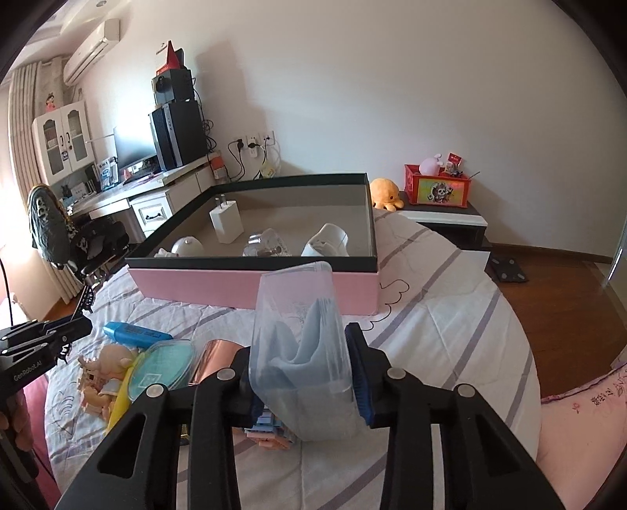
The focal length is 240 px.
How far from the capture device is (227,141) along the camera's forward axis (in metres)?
1.269

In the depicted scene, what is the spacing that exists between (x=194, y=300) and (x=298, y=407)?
0.649ft

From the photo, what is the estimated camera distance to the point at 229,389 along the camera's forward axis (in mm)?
71

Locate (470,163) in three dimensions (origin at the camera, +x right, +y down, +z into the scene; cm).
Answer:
(93.7, -61.7, 107.8)

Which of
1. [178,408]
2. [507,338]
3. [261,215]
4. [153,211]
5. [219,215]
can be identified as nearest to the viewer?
[178,408]

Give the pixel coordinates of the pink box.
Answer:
[255, 286]

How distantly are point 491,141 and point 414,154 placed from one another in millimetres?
523

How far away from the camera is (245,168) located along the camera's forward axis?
1.342 meters

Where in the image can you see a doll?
[109,360]

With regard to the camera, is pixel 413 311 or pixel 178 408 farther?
pixel 413 311

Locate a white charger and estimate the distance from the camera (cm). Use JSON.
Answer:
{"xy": [226, 221], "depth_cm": 31.3}

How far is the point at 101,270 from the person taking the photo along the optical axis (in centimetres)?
134.8

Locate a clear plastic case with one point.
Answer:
(297, 325)

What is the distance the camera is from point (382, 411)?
0.062m

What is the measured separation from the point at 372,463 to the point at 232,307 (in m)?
0.187

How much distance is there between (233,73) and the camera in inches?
39.48

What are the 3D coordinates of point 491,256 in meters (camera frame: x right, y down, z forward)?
(1.243, -0.083, 1.297)

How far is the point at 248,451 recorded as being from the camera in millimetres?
119

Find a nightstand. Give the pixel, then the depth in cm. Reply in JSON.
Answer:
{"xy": [443, 219], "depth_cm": 96.7}

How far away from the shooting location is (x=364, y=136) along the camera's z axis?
114.5cm

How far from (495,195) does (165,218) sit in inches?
74.97

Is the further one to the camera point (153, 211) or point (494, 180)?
point (494, 180)
